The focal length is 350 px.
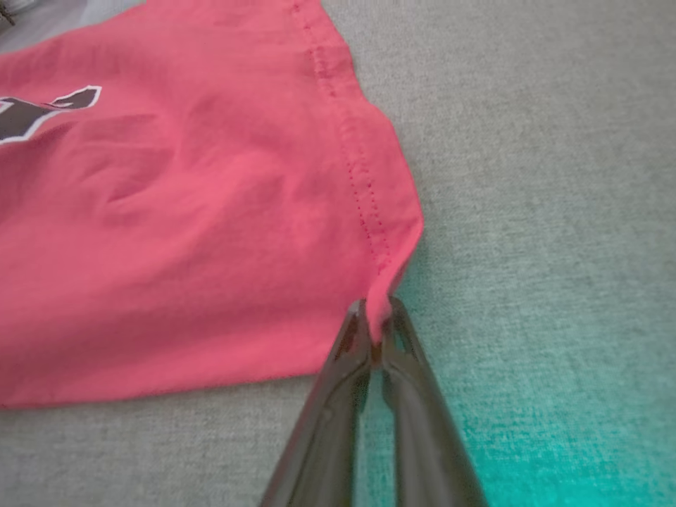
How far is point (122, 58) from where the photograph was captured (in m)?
0.189

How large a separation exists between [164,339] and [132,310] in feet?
0.039

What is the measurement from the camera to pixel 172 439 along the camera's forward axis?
0.307ft

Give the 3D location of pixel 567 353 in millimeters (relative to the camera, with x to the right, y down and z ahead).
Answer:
(57, 25, 79)

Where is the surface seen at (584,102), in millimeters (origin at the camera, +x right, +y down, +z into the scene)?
(88, -54, 119)

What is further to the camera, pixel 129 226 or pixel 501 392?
pixel 129 226

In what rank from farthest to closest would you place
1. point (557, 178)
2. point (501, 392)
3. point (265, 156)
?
point (265, 156) > point (557, 178) > point (501, 392)

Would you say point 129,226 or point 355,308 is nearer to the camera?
point 355,308

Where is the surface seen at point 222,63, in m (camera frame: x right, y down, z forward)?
(-0.047, -0.078, 0.154)

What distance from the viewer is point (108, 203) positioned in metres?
0.129

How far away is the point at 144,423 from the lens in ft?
0.319

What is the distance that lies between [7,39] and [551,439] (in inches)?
122.45

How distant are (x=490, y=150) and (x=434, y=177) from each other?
0.85 inches

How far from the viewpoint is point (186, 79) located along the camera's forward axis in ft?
0.490

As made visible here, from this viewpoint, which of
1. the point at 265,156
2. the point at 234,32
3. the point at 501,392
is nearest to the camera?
the point at 501,392

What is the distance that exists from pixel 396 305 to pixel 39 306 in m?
0.105

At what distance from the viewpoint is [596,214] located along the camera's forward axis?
95 mm

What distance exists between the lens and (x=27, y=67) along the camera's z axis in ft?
0.752

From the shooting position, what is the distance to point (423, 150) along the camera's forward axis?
12.3 centimetres

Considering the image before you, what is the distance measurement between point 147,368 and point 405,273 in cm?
8.1

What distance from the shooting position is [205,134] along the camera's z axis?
0.452 ft

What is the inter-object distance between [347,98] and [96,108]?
0.390 ft

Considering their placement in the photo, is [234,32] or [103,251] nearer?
[103,251]
